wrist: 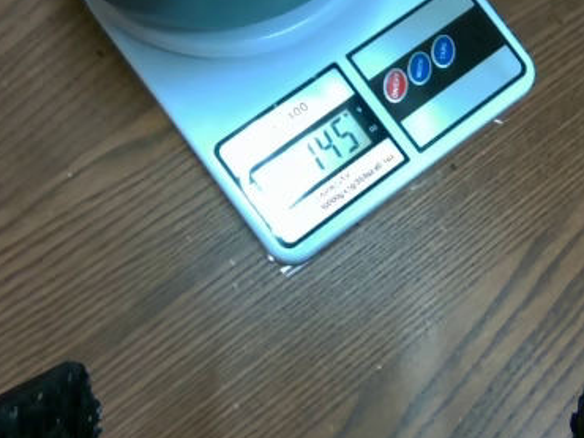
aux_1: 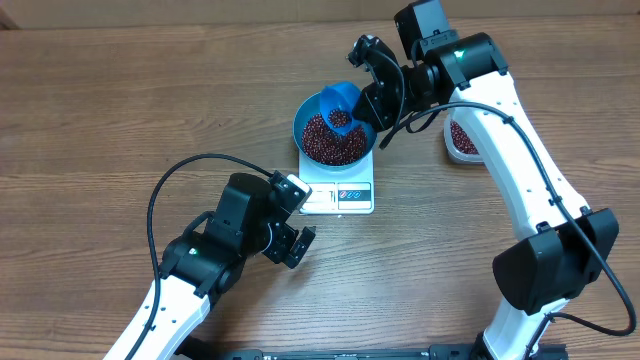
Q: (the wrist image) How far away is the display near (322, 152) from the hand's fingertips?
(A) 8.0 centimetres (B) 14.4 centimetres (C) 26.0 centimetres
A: (B) 14.4 centimetres
